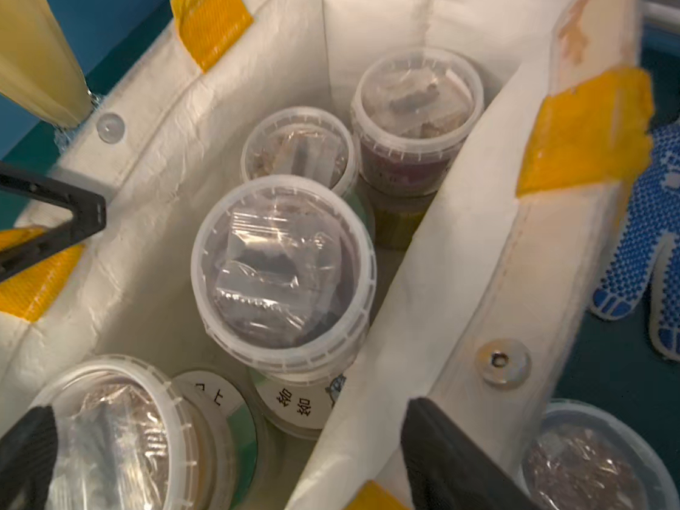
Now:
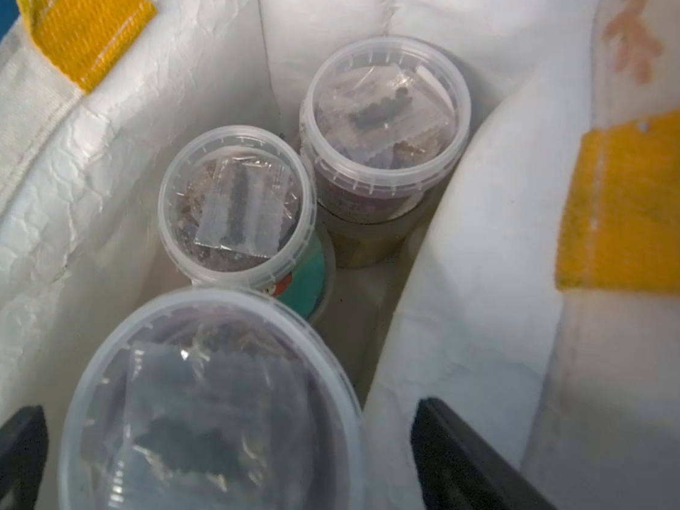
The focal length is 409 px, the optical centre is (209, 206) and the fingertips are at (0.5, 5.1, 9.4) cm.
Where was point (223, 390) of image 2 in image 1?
[288, 234]
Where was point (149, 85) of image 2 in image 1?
[242, 72]
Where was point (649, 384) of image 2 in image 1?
[558, 242]
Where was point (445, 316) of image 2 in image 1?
[444, 230]
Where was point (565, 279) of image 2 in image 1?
[521, 190]
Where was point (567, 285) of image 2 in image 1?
[522, 193]
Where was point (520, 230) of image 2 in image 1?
[498, 168]
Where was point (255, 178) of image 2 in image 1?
[314, 146]
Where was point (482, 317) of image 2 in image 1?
[466, 228]
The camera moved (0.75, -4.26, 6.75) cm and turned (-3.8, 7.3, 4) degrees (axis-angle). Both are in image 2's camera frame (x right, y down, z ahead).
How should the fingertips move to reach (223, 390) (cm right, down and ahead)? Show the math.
Same point in image 1: (288, 234)
Lens distortion: small
With the camera's turn undone = (288, 234) rotated by (3.8, -7.3, -4) degrees = (236, 203)
Disparity in y = 203 - 390 = -187 px
Pixels from centre = 203 - 206 = -3 px
Depth = (focal length * move down - pixels from centre * move ahead) / disparity = (409 * (-4.26) - (-3) * 6.75) / (-187) = (-1742.34 - (-20.25)) / (-187) = -1722.09 / (-187) = 9.2 cm
Right of the camera ~ 0.3 cm
Down from the camera ~ 3.9 cm
From the fingertips = (right, down, depth) - fingertips = (0.3, 3.9, 9.2) - (0.5, 5.1, 9.4) = (-0.2, -1.2, -0.2) cm
If I closed now, would that point be between the fingertips? maybe
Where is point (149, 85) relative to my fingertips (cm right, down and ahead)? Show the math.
Same point in image 1: (242, 72)
Lens distortion: small, but non-square pixels can throw off triangulation
Estimated depth ~ 15.9 cm
Right of the camera ~ -2.4 cm
Down from the camera ~ -4.4 cm
From the fingertips = (right, down, depth) - fingertips = (-2.4, -4.4, 15.9) - (0.5, 5.1, 9.4) = (-2.9, -9.5, 6.5) cm
If I closed now, would that point be between the fingertips? no
